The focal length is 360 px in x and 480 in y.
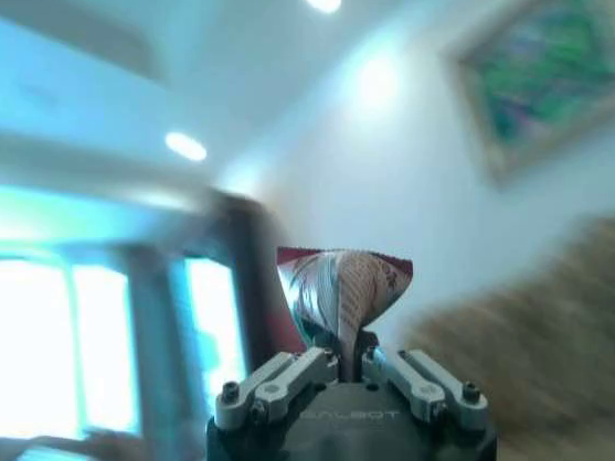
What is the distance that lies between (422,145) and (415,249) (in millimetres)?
500

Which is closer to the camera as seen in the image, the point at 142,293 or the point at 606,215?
the point at 606,215

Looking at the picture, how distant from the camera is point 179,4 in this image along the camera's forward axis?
2133mm

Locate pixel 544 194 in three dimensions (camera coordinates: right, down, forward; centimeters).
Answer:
(123.6, -14.0, 181.8)

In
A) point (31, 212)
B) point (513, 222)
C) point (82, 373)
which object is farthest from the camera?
point (82, 373)

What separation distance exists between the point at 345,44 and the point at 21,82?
79.17 inches

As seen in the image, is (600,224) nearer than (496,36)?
Yes

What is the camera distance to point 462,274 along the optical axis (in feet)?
6.79

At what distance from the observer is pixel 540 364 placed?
5.022 feet

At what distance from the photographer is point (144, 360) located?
3.70 meters

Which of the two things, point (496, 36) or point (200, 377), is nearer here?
point (496, 36)

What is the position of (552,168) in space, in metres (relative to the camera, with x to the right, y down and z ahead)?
(1.268, -0.242, 1.804)

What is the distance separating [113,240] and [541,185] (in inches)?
144.20

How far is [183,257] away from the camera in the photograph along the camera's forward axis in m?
3.24

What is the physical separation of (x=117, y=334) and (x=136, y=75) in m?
2.28

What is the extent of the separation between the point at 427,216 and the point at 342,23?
3.681ft

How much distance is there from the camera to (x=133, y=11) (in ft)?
6.93

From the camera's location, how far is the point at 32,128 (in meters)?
2.46

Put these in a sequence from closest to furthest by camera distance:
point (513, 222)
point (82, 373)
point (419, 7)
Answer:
point (513, 222) < point (419, 7) < point (82, 373)

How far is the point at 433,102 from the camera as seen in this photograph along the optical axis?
2209 mm

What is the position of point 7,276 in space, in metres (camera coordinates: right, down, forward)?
(-2.739, 0.313, 3.368)

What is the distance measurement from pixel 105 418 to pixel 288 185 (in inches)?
93.36

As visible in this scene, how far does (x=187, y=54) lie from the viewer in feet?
7.52
